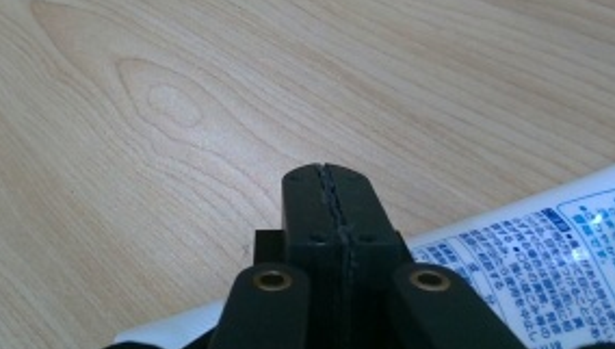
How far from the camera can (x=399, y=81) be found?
160 millimetres

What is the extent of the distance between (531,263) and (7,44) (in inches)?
7.90

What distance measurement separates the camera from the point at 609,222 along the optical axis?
128mm

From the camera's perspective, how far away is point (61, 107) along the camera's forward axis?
165 millimetres

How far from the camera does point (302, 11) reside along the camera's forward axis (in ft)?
0.58

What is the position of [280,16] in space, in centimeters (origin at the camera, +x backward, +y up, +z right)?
(-17.6, 5.9, -1.0)

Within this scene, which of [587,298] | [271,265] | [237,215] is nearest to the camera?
[271,265]

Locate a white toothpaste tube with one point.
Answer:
[583, 272]

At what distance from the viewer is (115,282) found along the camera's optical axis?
5.36 inches

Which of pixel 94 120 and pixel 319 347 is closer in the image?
pixel 319 347

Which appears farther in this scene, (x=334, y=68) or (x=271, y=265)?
(x=334, y=68)

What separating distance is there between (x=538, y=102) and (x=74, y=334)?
157 mm

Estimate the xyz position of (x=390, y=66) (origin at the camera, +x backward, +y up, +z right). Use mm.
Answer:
(-163, 37, 28)

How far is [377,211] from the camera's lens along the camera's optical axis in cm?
9.0

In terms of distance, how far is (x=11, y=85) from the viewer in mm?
171

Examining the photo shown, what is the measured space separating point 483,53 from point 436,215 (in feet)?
0.20

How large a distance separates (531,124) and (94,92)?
0.15 m

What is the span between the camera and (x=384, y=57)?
16.4 centimetres
